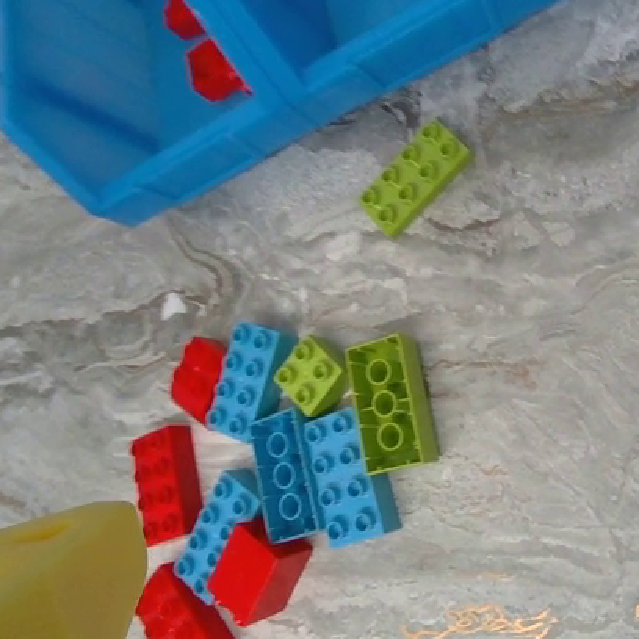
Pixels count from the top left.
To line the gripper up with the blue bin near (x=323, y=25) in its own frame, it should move 0.052 m left and 0.061 m up.
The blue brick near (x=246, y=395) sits 0.258 m from the gripper's fingertips.
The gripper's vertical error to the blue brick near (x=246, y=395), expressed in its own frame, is 0.121 m down.
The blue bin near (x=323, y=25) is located 0.349 m from the end effector's fingertips.
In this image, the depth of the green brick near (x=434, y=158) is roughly 0.327 m.
